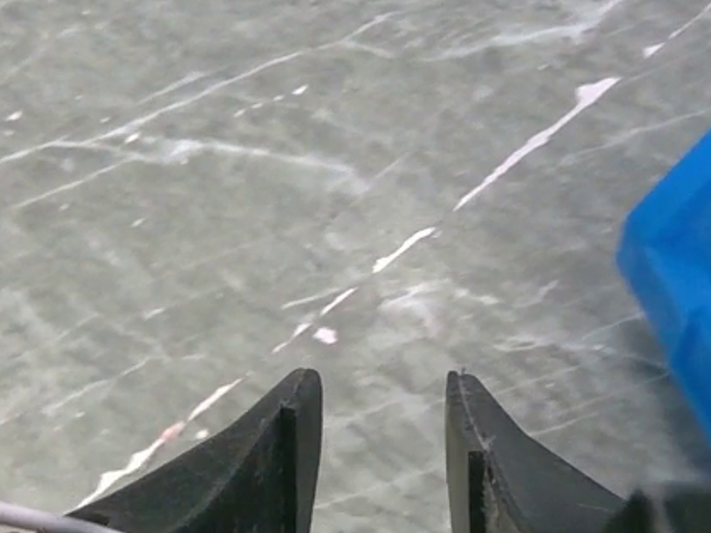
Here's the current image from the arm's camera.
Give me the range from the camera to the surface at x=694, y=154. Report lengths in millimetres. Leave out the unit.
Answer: 213
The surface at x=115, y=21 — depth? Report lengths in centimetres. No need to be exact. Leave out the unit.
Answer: 40
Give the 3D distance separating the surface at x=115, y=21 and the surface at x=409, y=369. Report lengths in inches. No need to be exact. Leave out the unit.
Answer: 10
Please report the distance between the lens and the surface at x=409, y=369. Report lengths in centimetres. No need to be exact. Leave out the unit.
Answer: 28
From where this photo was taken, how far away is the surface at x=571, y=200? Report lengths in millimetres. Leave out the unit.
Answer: 307
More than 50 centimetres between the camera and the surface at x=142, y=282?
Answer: Nope
